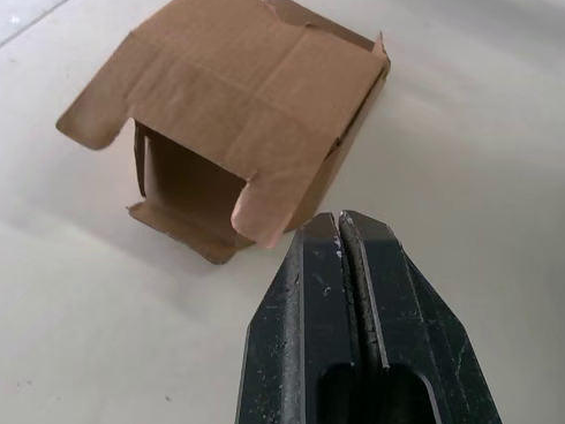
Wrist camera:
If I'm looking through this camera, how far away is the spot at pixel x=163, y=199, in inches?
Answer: about 8.1 in
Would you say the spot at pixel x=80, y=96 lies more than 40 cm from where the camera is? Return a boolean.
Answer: false
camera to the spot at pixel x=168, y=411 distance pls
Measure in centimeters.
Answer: about 16.2 cm
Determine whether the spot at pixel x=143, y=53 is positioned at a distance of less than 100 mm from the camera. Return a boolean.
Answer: false
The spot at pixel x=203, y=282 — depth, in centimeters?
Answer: about 18.9 cm
